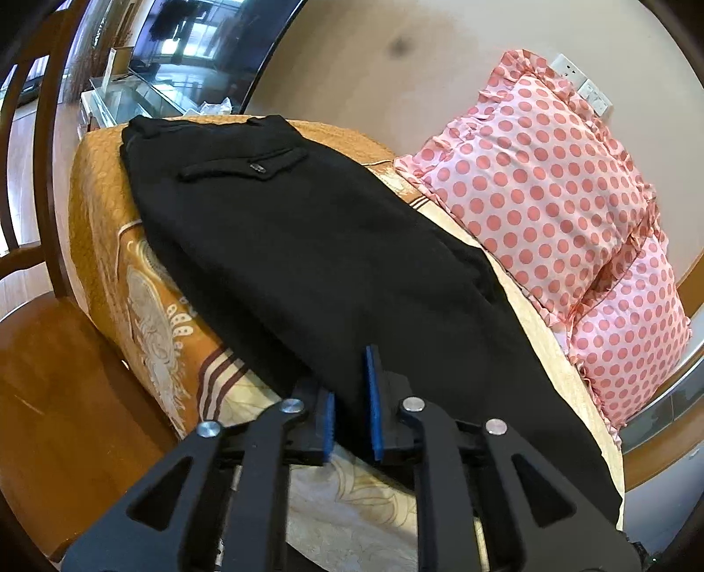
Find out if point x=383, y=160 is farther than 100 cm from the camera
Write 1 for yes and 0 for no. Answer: 0
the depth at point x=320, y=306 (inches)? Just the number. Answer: 4.8
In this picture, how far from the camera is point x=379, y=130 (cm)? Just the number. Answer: 60.1
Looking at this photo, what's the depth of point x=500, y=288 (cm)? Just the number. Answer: 29.5
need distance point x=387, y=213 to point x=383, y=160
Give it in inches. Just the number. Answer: 12.9
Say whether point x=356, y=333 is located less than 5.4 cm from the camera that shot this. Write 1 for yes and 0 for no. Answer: 0
